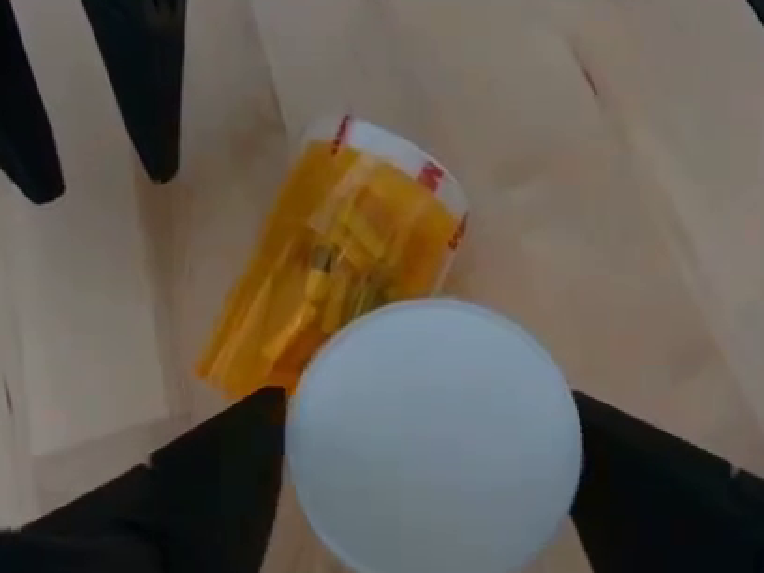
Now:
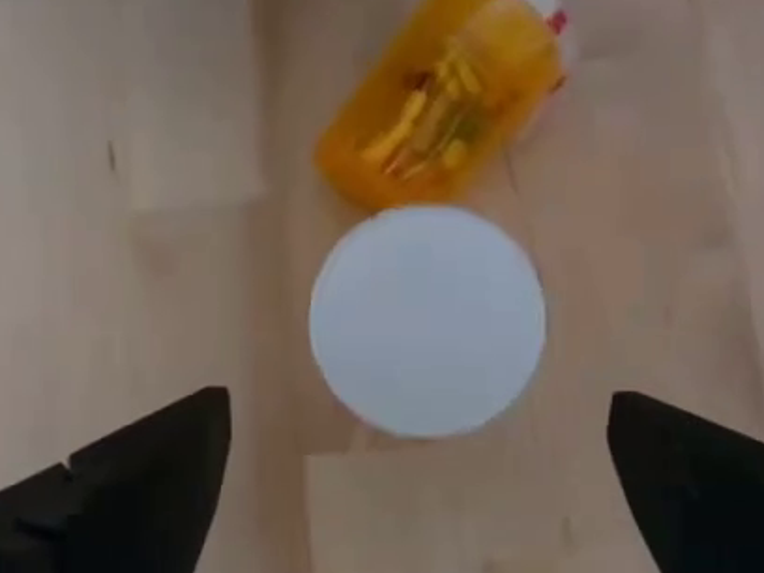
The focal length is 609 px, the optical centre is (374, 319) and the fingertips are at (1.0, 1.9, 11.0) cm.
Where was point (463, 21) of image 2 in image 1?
[325, 199]
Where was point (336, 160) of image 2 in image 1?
[232, 367]
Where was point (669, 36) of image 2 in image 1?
[584, 145]
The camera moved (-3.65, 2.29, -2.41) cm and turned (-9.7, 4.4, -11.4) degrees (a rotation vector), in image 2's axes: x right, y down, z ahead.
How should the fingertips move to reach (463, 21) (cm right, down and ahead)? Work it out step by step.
Same point in image 1: (325, 199)
Lens distortion: small
Corrected for the turn = (325, 199) rotated by (9.7, -4.4, 11.4) degrees = (311, 74)
Shift in x = 311 - 463 = -152 px
Pixels from centre = 311 - 374 = -63 px
Depth = (focal length * move right - pixels from centre * move ahead) / shift = (609 * (-3.65) - (-63) * (-2.41)) / (-152) = (-2222.85 - 151.83) / (-152) = -2374.68 / (-152) = 15.6 cm
Right of the camera = (x - centre x) * depth / focal length = (463 - 374) * 15.6 / 609 = 2.3 cm
Down from the camera = (y - centre y) * depth / focal length = (21 - 319) * 15.6 / 609 = -7.6 cm
Offset = (right, down, depth) - fingertips = (2.3, -7.6, 15.6) - (1.0, 1.9, 11.0) = (1.3, -9.5, 4.6) cm
If I closed now, would that point be between the fingertips? no
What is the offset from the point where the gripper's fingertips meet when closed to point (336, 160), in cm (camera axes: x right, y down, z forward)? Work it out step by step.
Same point in image 1: (232, 367)
Lens distortion: small
Corrected for the turn = (232, 367) rotated by (9.7, -4.4, 11.4) degrees = (185, 230)
Shift in x = 185 - 336 = -151 px
Pixels from centre = 185 - 374 = -189 px
Depth = (focal length * move right - pixels from centre * move ahead) / shift = (609 * (-3.65) - (-189) * (-2.41)) / (-151) = (-2222.85 - 455.49) / (-151) = -2678.34 / (-151) = 17.7 cm
Right of the camera = (x - centre x) * depth / focal length = (336 - 374) * 17.7 / 609 = -1.1 cm
Down from the camera = (y - centre y) * depth / focal length = (160 - 319) * 17.7 / 609 = -4.6 cm
Offset = (right, down, depth) - fingertips = (-1.1, -4.6, 17.7) - (1.0, 1.9, 11.0) = (-2.1, -6.5, 6.7) cm
If I closed now, would that point be between the fingertips? no
